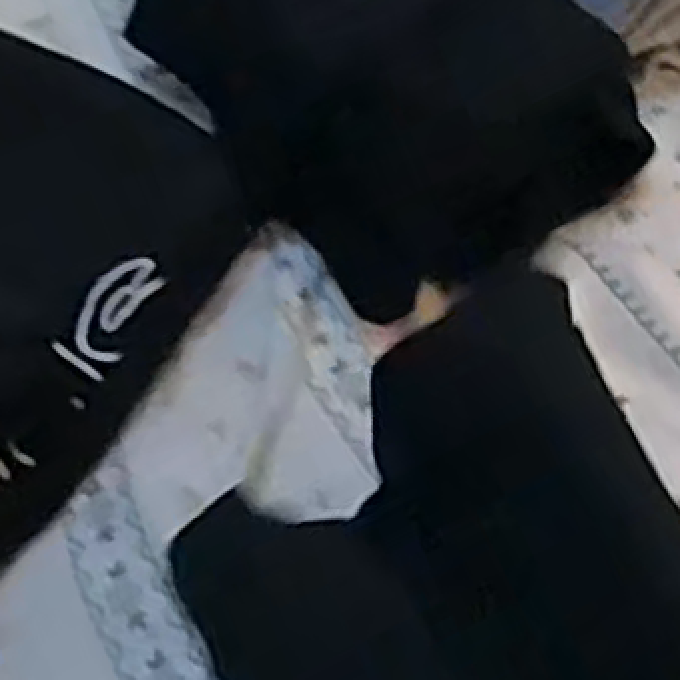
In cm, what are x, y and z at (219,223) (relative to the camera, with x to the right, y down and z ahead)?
(-4.8, -4.8, 49.8)

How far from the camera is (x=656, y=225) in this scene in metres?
0.477

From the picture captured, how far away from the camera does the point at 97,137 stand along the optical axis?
50.8 cm

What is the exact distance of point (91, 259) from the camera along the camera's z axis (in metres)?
0.486

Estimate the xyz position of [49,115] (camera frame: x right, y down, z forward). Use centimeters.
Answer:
(-12.0, -9.5, 51.1)

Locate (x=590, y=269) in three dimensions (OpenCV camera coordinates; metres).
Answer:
(0.100, -0.028, 0.466)

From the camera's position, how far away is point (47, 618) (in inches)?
17.35

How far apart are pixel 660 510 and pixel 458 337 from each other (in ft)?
0.420

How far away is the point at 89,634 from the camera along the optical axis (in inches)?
17.22

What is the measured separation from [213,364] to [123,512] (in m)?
0.064

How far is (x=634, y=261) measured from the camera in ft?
1.524

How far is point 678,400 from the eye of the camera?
1.439 feet

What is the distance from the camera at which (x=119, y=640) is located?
436 mm

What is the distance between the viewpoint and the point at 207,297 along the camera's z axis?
1.601 feet

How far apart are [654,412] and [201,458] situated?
0.170 metres
